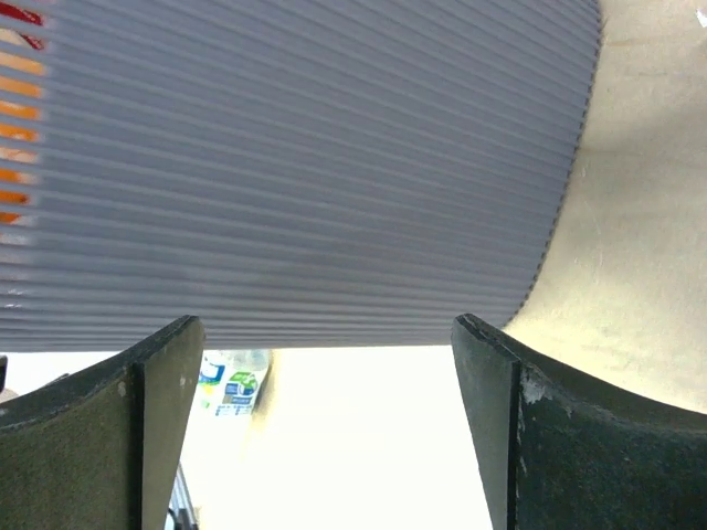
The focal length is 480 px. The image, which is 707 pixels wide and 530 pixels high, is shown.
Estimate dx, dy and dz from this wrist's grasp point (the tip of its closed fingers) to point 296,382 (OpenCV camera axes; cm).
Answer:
(-4.6, 9.3, 29.9)

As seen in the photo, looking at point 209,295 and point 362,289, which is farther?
point 362,289

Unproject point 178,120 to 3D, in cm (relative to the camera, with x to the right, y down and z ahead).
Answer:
(-4.7, -3.8, 12.5)

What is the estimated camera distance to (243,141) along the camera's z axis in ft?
0.439

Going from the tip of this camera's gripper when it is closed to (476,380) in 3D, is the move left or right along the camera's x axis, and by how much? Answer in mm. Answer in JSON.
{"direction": "right", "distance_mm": 41}

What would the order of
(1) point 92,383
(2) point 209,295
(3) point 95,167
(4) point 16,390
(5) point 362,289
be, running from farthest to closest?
(4) point 16,390 → (5) point 362,289 → (2) point 209,295 → (3) point 95,167 → (1) point 92,383

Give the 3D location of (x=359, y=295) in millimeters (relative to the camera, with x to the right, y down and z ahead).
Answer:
(2, 11, 174)

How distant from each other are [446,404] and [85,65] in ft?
0.746

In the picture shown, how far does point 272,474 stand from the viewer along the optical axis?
1.554 feet

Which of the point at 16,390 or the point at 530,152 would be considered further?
the point at 16,390

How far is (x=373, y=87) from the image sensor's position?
0.146 m

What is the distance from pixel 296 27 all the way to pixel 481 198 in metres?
0.091

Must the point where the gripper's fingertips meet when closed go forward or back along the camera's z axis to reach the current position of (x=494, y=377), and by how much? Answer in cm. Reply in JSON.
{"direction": "back", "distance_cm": 3.5}

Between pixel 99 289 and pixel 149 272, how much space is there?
0.047ft

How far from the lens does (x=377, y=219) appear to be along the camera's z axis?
0.531ft

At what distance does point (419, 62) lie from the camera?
0.152m

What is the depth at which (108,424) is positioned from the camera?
85 millimetres

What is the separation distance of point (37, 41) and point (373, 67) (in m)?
0.088

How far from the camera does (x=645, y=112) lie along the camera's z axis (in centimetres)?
18.6

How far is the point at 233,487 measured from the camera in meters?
0.578

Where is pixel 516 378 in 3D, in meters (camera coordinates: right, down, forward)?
(0.034, 0.024, 0.101)

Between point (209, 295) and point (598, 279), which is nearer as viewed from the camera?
point (209, 295)

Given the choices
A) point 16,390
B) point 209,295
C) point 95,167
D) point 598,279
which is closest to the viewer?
point 95,167

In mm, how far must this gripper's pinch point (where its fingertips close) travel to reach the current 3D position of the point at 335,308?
24

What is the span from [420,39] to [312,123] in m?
0.045

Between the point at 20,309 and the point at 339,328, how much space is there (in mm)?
103

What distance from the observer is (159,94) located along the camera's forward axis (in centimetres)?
12.1
